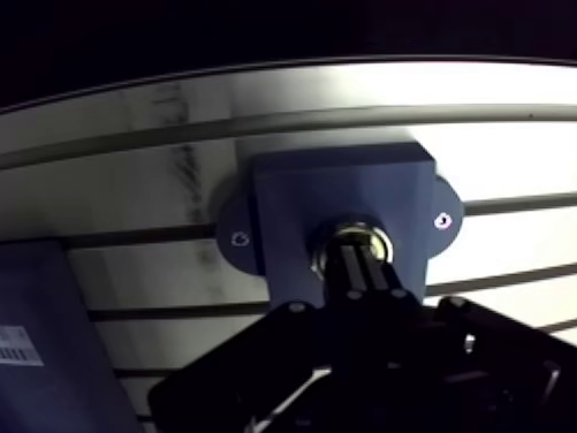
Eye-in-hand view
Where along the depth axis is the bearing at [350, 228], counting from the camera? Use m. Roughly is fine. 0.18 m.
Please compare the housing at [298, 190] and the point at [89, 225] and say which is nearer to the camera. The housing at [298, 190].
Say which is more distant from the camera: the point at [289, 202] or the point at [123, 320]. The point at [123, 320].
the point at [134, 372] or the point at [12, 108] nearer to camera The point at [12, 108].
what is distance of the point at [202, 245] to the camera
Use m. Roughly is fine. 0.22 m.
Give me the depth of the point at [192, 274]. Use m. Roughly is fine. 0.22 m.
